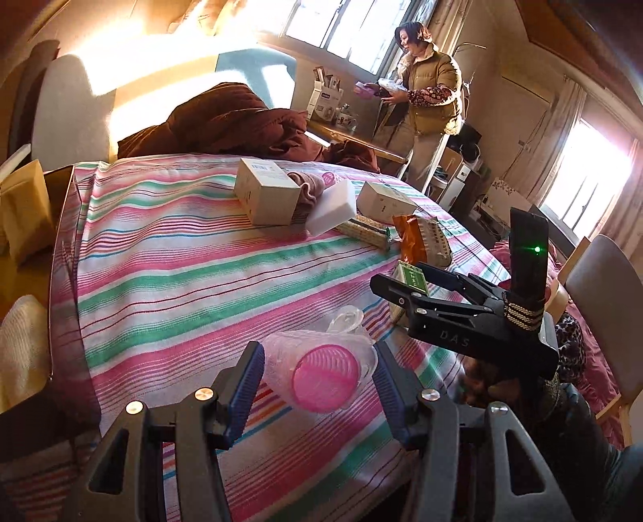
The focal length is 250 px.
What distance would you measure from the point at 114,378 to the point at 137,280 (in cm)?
8.0

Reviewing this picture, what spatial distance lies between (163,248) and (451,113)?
152.9 centimetres

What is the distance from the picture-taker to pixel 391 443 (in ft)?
0.45

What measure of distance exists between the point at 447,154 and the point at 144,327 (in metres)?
2.46

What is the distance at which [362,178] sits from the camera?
596mm

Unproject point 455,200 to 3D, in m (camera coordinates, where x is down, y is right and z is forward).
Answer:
(-0.829, 1.427, 2.155)

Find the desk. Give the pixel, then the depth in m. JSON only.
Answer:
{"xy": [169, 281], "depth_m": 0.171}

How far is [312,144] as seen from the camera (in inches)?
21.77

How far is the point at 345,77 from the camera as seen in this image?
1.19m

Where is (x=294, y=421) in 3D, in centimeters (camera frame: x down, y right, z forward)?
(8.4, -1.3, 13.0)

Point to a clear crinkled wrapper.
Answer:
(322, 372)

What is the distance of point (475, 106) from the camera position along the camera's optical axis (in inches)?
75.45

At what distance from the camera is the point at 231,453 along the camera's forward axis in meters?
0.10

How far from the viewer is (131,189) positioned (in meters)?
0.23

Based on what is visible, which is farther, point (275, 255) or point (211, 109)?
point (211, 109)

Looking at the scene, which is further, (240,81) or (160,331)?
(240,81)

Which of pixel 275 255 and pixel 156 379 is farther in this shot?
pixel 275 255

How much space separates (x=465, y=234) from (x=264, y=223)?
60.9 centimetres

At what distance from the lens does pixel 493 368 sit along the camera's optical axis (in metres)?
0.14
